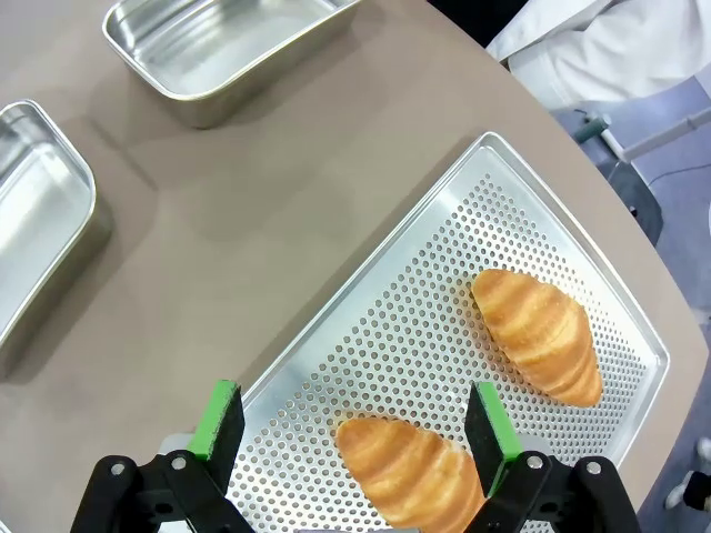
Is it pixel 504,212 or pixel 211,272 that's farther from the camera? Pixel 504,212, I'd say.
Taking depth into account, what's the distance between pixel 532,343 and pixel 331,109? Estimated: 22.1 cm.
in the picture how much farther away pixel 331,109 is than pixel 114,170 Something like 4.1 cm.
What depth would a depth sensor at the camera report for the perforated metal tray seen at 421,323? Close to 27.6 cm.
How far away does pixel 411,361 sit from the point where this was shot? Roughly 27.1 cm from the viewpoint.
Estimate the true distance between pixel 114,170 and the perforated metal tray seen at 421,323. Straight line: 24.4 cm.
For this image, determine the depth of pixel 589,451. Roughly 29.5 cm.
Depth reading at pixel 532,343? Pixel 532,343 sits about 24.9 cm away.
